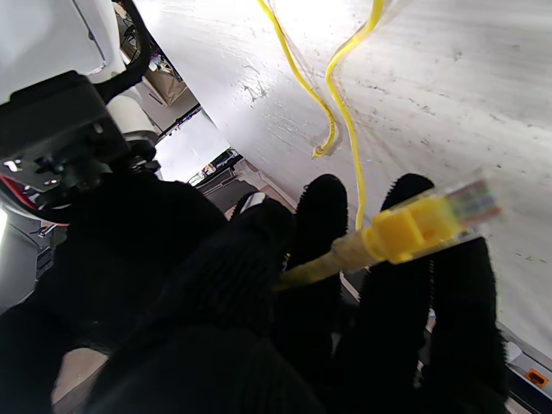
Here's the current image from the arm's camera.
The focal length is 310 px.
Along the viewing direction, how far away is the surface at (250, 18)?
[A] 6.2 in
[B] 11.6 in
B

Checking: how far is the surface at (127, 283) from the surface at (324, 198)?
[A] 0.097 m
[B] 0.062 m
A

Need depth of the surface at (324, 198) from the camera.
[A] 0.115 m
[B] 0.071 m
A

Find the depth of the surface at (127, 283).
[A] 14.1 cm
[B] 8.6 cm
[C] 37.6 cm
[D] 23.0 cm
A

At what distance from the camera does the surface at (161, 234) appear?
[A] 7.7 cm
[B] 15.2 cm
B

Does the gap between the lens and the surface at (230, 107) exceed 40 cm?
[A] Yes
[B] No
A

